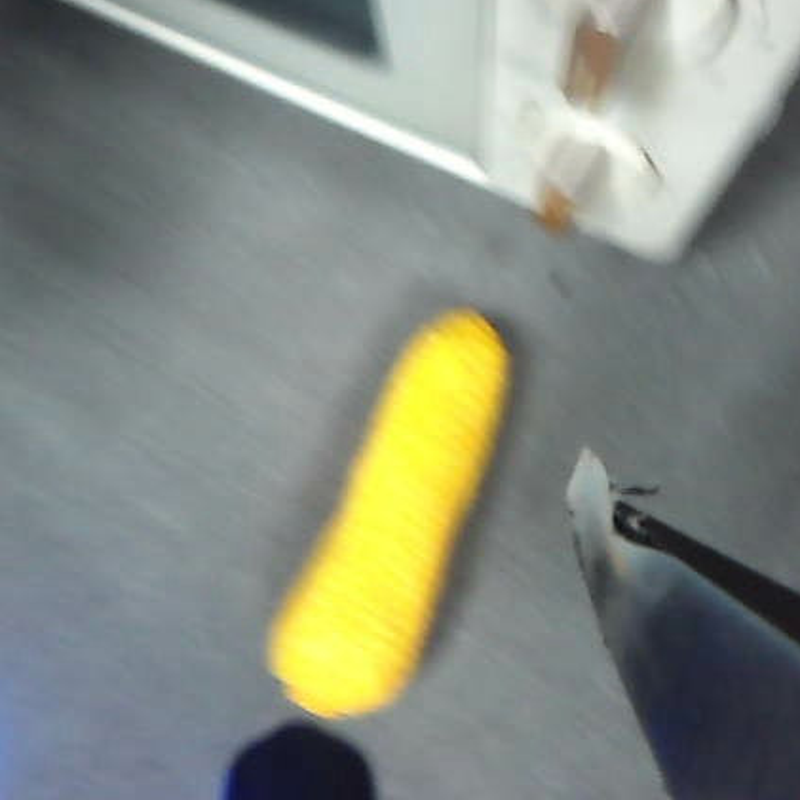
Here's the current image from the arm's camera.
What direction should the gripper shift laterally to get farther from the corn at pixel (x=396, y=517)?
Left.
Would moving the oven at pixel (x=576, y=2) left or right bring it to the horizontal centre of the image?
Left.
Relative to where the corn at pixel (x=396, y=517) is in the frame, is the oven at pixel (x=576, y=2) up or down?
Up.
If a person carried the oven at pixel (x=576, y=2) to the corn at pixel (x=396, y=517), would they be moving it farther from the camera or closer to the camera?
Farther.
